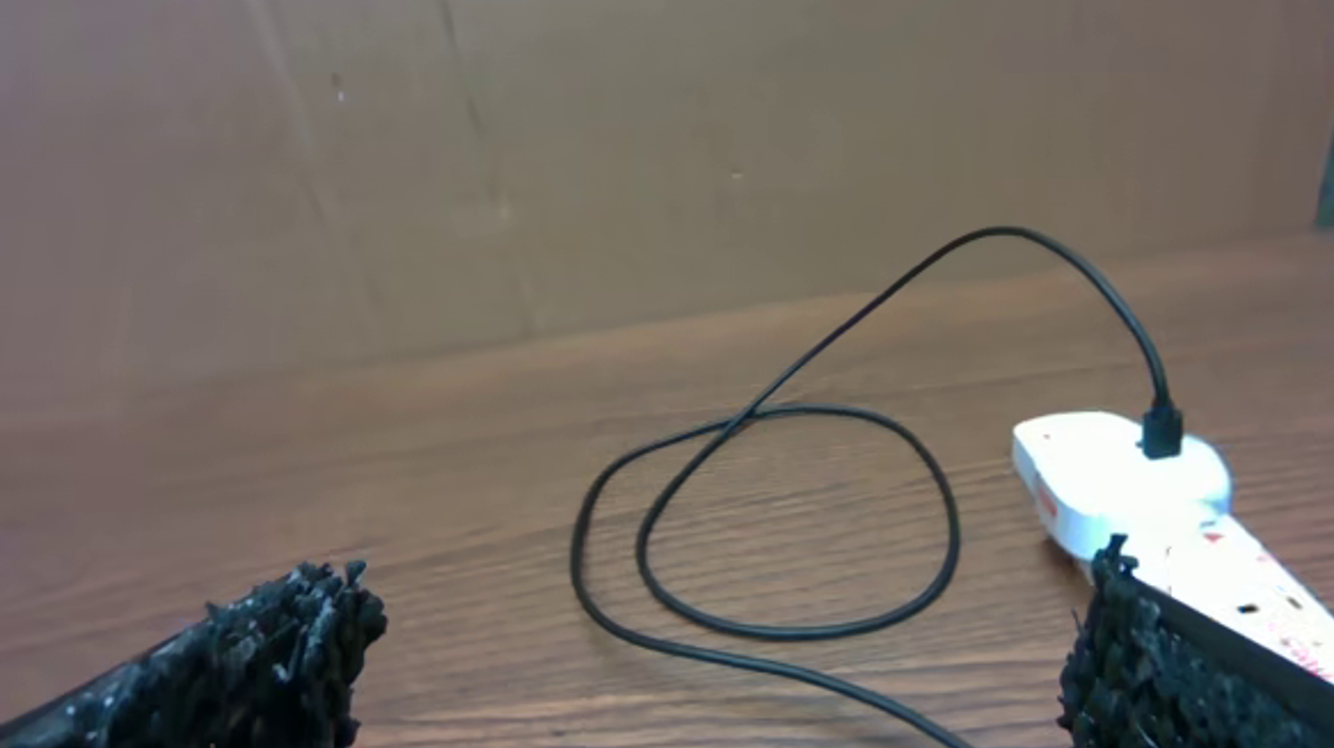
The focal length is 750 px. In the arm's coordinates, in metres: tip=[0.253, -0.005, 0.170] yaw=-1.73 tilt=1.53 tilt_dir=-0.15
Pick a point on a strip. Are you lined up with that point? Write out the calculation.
Strip: at (1296, 618)
Spot straight below the gripper: below the image
Error right in the image ≈ 0.179 m
Error up in the image ≈ 0.120 m
Image right, in the arm's axes = (cos(yaw), sin(yaw)) = (cos(-1.73), sin(-1.73)) = (-0.159, -0.987)
Image up, in the arm's axes = (-sin(yaw), cos(yaw)) = (0.987, -0.159)
Move = error right * image right + error up * image up = 0.179 * (-0.159, -0.987) + 0.120 * (0.987, -0.159) = (0.090, -0.196) m
New position = tip + move = (0.253, -0.005) + (0.090, -0.196) = (0.343, -0.201) m
Length of the move = sqrt(0.090^2 + (-0.196)^2) = 0.216 m
Lined up (within 0.02 m)? 0.216 >= 0.02, so no
